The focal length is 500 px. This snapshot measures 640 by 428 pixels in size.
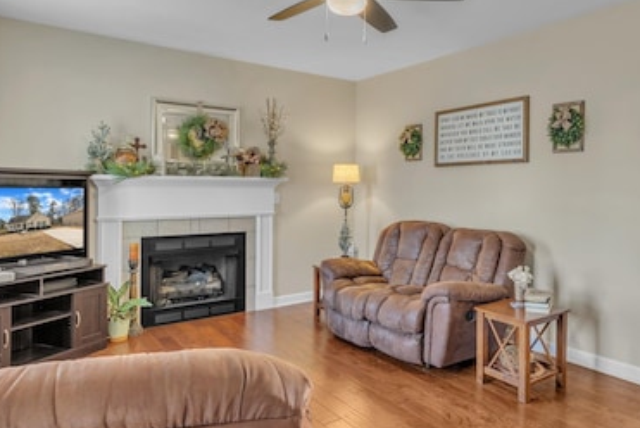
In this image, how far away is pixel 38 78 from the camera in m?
4.43

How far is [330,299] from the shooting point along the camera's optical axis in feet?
14.3

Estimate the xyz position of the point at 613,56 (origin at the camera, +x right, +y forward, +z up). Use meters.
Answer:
(2.09, 3.21, 1.13)

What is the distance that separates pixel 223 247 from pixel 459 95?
2.83m

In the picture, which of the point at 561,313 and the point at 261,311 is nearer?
the point at 561,313

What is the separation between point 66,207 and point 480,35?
12.2ft

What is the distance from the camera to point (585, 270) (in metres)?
3.47

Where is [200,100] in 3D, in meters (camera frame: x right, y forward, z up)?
(-1.12, 5.11, 1.12)

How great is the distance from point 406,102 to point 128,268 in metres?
3.15

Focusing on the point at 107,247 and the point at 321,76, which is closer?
the point at 107,247

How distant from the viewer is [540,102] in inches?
148

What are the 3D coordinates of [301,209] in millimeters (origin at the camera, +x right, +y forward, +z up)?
(-174, 5768, 56)

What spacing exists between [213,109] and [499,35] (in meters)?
2.84

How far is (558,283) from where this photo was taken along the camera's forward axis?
12.1ft

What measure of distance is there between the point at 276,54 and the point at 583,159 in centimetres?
303

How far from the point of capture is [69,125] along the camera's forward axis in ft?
15.0

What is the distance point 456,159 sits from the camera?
459cm

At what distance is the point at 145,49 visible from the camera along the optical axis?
190 inches

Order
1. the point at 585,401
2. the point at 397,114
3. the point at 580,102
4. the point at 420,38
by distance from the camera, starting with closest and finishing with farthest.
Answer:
the point at 585,401
the point at 580,102
the point at 420,38
the point at 397,114

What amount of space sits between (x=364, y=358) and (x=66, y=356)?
2206 mm

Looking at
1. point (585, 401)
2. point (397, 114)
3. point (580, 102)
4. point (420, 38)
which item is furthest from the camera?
point (397, 114)

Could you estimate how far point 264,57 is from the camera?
509 centimetres

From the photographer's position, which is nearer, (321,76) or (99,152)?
(99,152)
